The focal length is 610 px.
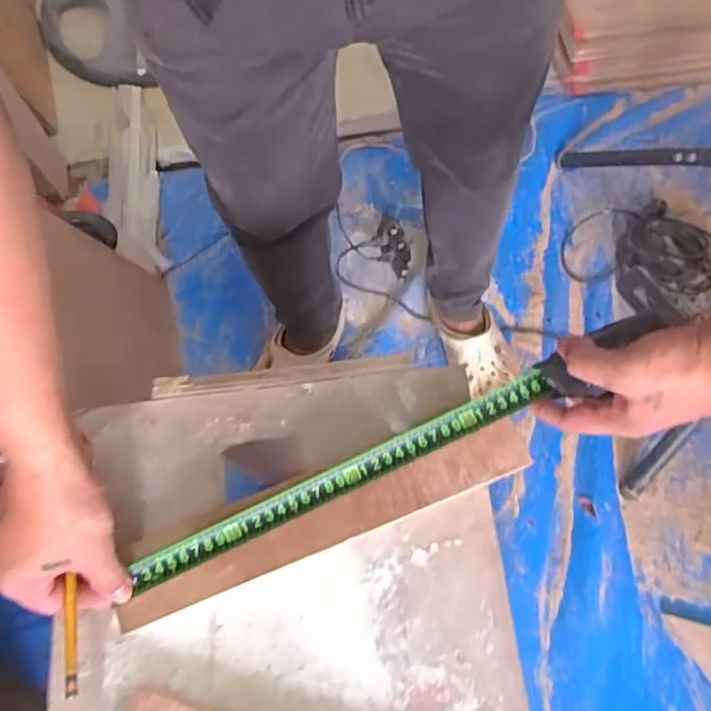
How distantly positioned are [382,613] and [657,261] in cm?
95.4

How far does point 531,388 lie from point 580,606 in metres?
0.660

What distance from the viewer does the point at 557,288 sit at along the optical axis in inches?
46.99

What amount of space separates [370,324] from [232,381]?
26.14 inches

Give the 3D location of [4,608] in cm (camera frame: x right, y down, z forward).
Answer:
(-56.4, 40.7, 95.7)

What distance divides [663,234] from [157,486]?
3.529 ft

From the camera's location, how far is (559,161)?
1298mm

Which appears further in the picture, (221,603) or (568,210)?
(568,210)

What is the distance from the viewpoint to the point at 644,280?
114.4 centimetres

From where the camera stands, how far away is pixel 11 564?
368 mm

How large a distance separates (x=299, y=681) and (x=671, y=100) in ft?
4.662

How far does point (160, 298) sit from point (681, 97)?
3.928 feet

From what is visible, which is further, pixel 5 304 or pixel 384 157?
pixel 384 157

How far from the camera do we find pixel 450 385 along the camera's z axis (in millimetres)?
515

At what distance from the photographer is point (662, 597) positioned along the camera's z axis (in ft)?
3.219

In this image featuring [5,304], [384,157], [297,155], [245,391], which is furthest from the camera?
[384,157]

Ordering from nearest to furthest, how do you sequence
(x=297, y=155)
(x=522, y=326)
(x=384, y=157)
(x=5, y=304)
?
(x=5, y=304) < (x=297, y=155) < (x=522, y=326) < (x=384, y=157)

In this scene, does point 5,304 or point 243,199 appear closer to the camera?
point 5,304

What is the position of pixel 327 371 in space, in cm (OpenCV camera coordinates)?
(-2.5, 1.4, 52.5)

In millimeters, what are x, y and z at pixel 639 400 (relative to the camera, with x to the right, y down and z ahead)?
(177, 28, 382)

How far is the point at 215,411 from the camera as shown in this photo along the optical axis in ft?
1.677

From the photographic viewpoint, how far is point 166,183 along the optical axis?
1.280 metres

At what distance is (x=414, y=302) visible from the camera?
45.84 inches
